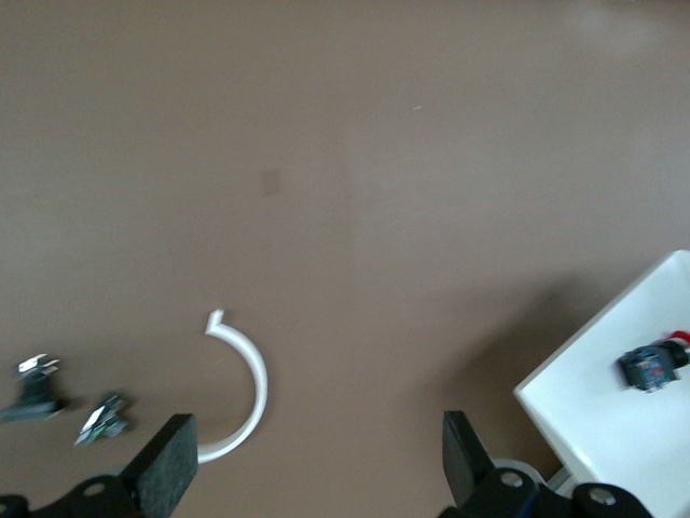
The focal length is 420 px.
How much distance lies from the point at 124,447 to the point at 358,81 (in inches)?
20.55

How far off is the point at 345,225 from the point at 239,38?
10.10 inches

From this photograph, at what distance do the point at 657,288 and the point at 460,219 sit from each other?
0.230 m

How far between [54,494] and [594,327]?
0.617 m

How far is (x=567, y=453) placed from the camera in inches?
16.52

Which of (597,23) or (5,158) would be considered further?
(597,23)

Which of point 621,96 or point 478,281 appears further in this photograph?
point 621,96

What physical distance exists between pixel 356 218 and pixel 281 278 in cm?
12.0

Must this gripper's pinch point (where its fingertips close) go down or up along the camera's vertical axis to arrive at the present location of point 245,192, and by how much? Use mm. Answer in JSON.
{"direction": "up", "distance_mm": 148}

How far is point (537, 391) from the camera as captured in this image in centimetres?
42.2

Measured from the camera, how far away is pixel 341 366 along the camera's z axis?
530mm

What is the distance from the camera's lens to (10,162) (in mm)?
451

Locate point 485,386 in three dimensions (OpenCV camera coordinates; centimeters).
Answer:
(18.8, 16.9, 57.0)

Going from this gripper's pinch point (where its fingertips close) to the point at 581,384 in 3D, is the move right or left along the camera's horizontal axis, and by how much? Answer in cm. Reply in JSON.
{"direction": "right", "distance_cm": 25.2}

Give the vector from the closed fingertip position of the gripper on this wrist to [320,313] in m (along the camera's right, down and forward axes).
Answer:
(-0.024, 0.000, 0.359)

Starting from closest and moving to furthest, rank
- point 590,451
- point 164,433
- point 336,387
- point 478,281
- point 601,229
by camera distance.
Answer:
point 164,433 → point 590,451 → point 336,387 → point 478,281 → point 601,229

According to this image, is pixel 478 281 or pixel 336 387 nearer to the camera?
pixel 336 387

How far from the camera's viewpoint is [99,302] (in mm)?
472

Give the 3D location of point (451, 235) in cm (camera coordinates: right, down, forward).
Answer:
(13.7, -3.7, 55.7)

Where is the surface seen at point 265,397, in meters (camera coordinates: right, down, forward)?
(-0.099, 0.161, 0.502)

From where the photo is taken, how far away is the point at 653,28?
615 mm

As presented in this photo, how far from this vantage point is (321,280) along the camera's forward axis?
1.714 feet

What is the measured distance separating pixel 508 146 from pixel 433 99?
0.401 feet

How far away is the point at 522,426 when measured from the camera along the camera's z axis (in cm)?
58.3

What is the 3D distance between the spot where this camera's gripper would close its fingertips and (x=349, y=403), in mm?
386

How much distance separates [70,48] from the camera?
0.461 metres

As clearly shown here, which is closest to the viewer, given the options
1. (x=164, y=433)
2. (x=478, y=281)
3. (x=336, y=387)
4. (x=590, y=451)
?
(x=164, y=433)
